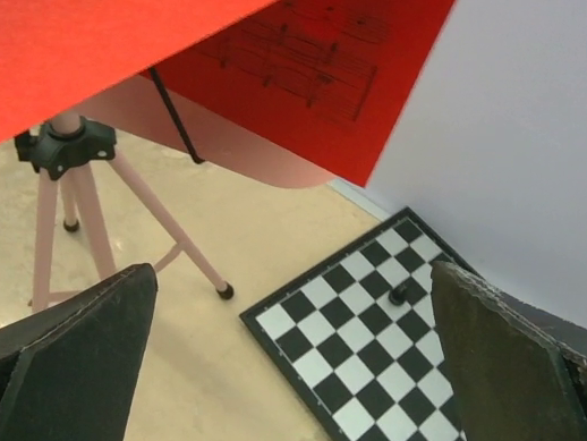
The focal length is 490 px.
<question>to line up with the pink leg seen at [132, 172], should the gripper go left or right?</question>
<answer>left</answer>
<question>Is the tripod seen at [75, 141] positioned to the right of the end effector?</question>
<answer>No.</answer>
